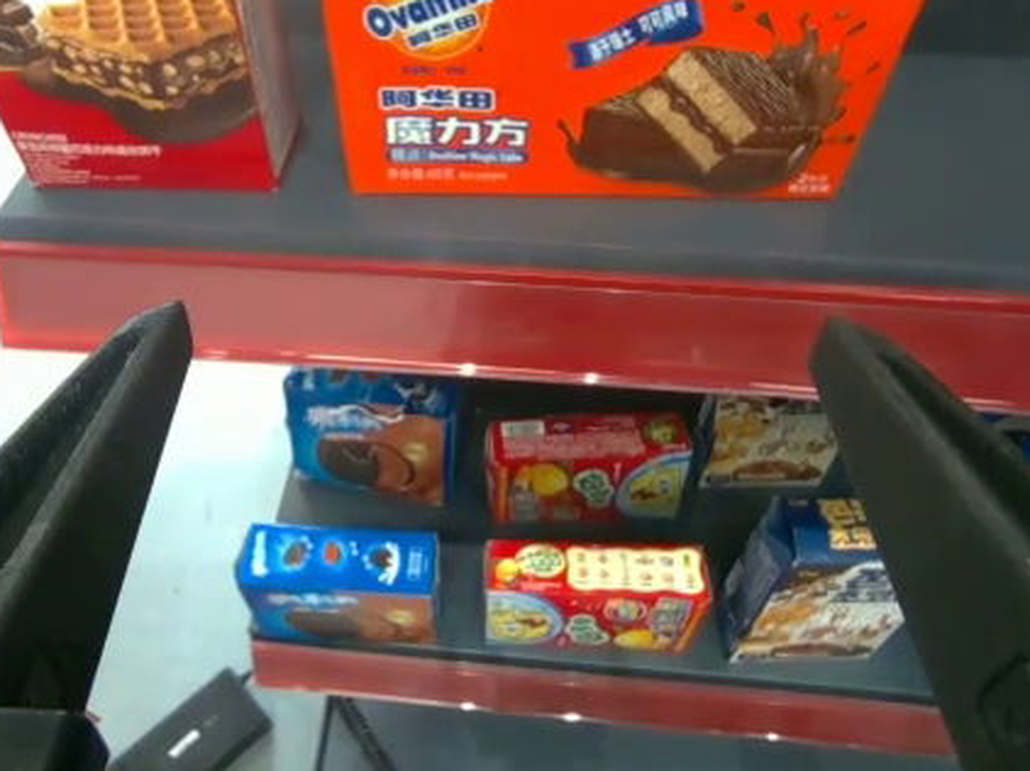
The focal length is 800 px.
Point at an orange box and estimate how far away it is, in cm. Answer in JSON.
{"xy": [633, 57], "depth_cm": 22.3}
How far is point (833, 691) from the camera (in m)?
0.506
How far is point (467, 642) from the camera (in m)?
0.517
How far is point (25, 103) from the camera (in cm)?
24.2
